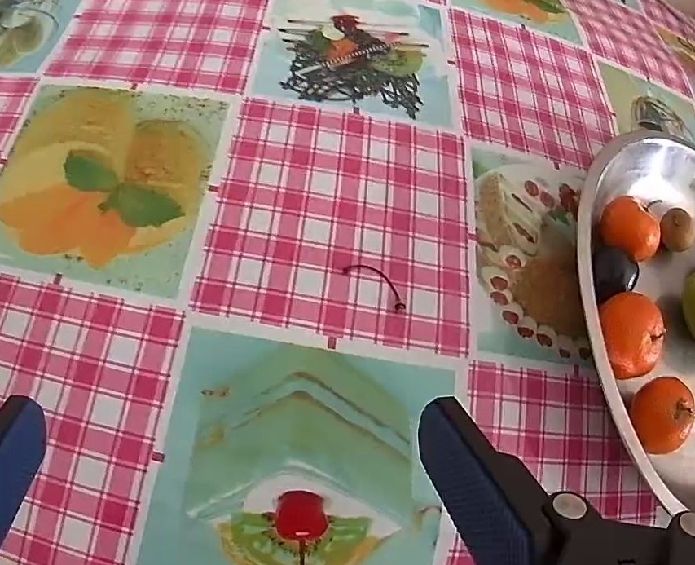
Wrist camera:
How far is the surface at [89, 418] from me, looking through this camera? Somewhere near 17.5 cm.
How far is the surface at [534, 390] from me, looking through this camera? Somewhere near 21.8 cm.
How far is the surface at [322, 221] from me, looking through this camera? Somewhere near 23.3 cm.
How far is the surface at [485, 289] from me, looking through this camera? Somewhere near 23.4 cm.
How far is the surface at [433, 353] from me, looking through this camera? Somewhere near 21.6 cm.
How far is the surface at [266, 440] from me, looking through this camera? Somewhere near 18.7 cm.
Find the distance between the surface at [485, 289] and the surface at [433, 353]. About 4.3 cm.
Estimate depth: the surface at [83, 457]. The camera is 16.8 cm from the surface at [83, 457].
